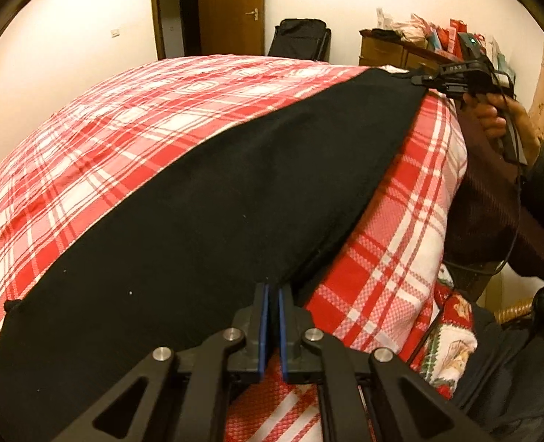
The distance separating the black pants at (214, 209) and pixel (369, 63) is roughly 163.2 cm.
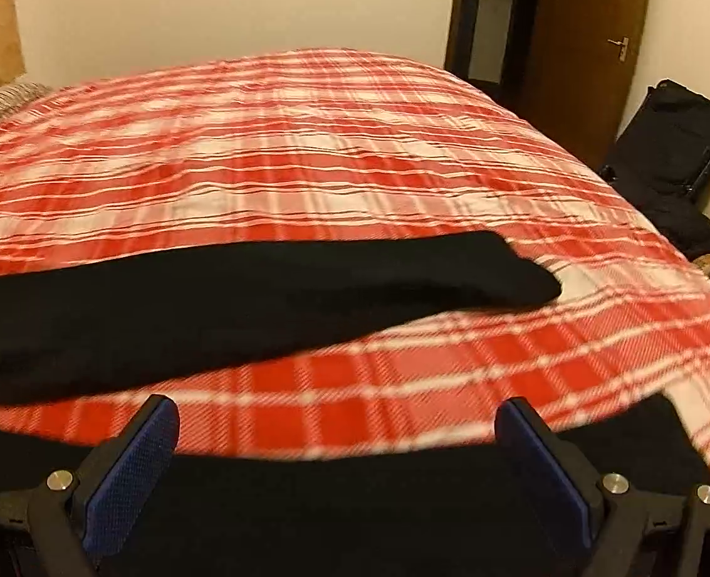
The distance separating the bed at (267, 137) and the open brown door at (593, 13) is roughly 244.0 cm.
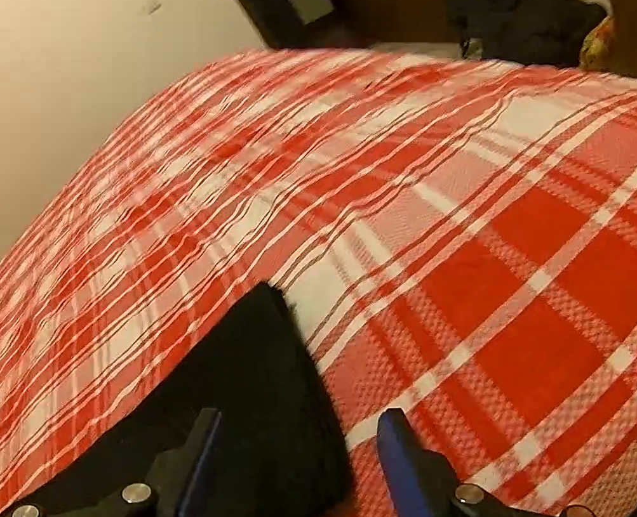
The distance separating pixel (582, 516) and the plaid at (517, 285) is roughly 8.8 cm.
